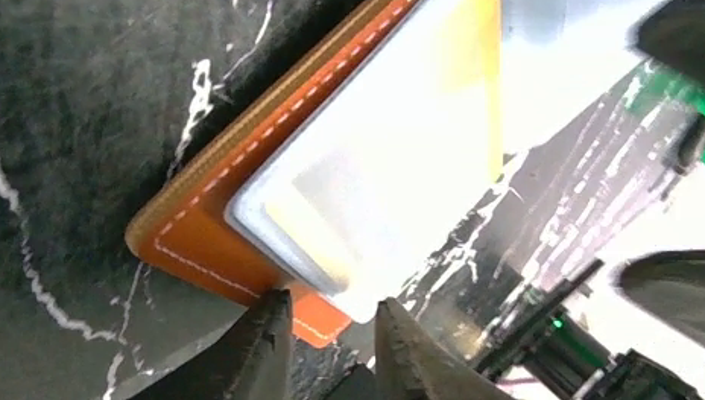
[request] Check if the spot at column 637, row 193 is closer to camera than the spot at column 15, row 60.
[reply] no
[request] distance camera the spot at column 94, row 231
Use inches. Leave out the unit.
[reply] 3.7
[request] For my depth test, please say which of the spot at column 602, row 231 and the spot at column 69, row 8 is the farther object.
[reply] spot at column 602, row 231
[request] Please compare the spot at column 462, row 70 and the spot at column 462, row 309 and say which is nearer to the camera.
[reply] spot at column 462, row 70
